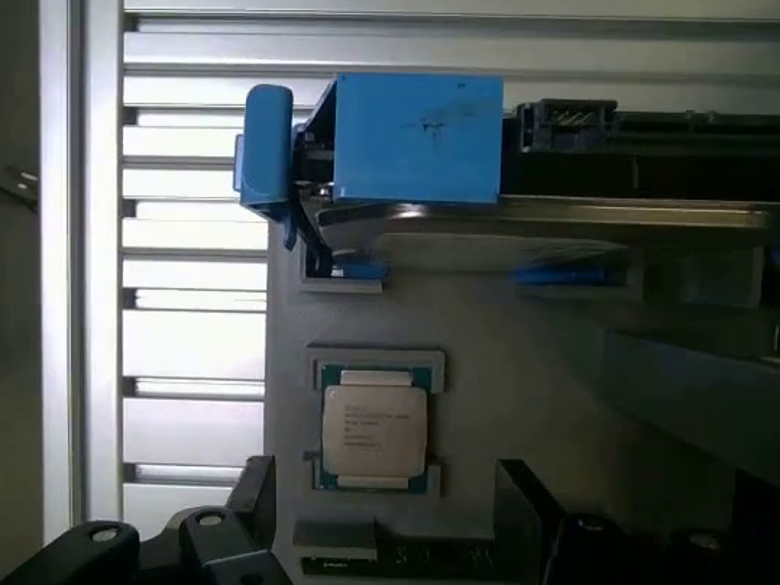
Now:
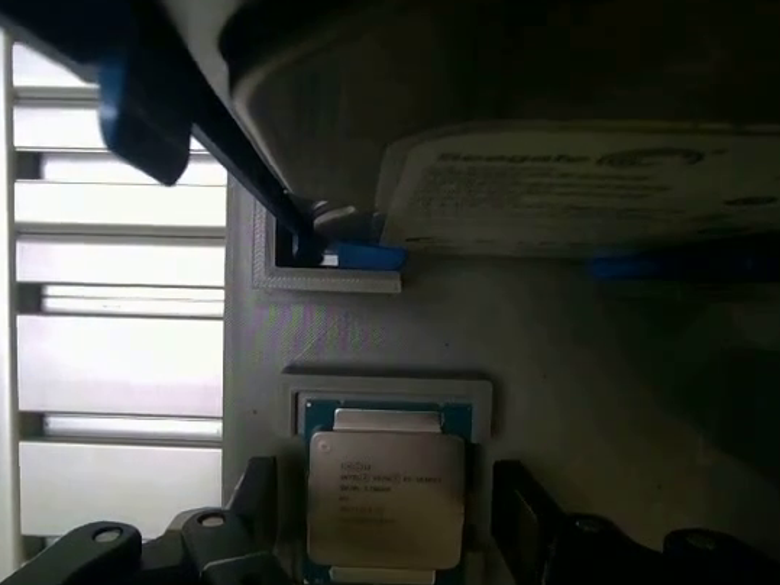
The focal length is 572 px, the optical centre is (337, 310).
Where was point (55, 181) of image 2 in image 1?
[151, 219]
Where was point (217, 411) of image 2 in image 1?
[261, 375]
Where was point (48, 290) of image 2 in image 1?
[142, 293]
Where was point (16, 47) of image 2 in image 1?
[125, 128]
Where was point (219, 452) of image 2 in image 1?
[261, 404]
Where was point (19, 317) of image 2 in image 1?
[124, 312]
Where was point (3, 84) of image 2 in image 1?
[116, 153]
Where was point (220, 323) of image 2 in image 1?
[263, 315]
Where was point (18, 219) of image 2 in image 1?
[124, 244]
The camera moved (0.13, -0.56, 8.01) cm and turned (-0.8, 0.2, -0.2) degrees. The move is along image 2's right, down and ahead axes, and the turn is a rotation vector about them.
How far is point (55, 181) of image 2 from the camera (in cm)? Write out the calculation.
Same point in image 1: (151, 219)
Lens distortion: small
Corrected for the turn = (151, 219) rotated by (0.8, -0.2, 0.2) degrees = (149, 210)
Parallax in x = 149 - 55 = 94 px
Pixels from centre = 149 - 337 = -188 px
Depth = (focal length × move right - pixels from centre × move ahead) / parallax = (572 × 0.13 - (-188) × 8.01) / 94 = (74.36 - (-1505.88)) / 94 = 1580.24 / 94 = 16.8 cm
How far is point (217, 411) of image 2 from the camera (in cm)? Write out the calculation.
Same point in image 1: (261, 375)
Lens distortion: small
Corrected for the turn = (261, 375) rotated by (0.8, -0.2, 0.2) degrees = (259, 367)
Parallax in y = 367 - 411 = -44 px
Pixels from centre = 367 - 310 = 57 px
Depth = (focal length × move down - pixels from centre × move ahead) / parallax = (572 × (-0.56) - 57 × 8.01) / (-44) = (-320.32 - 456.57) / (-44) = -776.89 / (-44) = 17.7 cm
